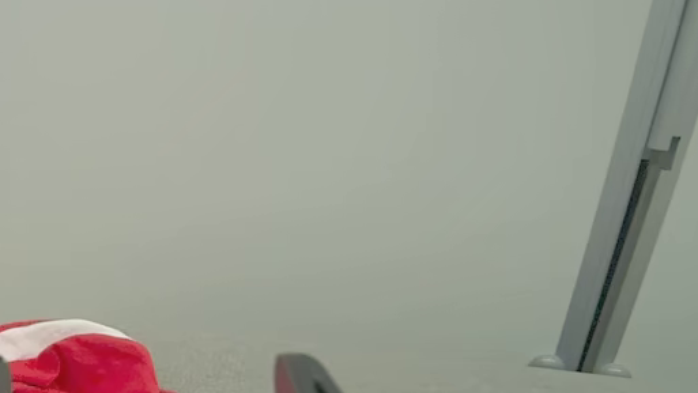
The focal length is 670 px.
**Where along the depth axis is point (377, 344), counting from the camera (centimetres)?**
roughly 88.7 centimetres

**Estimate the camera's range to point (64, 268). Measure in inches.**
roughly 34.1 inches

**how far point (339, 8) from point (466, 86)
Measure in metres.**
roughly 0.162 metres

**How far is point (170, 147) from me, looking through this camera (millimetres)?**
roughly 833 millimetres

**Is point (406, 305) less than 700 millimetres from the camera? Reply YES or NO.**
NO

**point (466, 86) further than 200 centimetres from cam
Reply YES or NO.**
NO

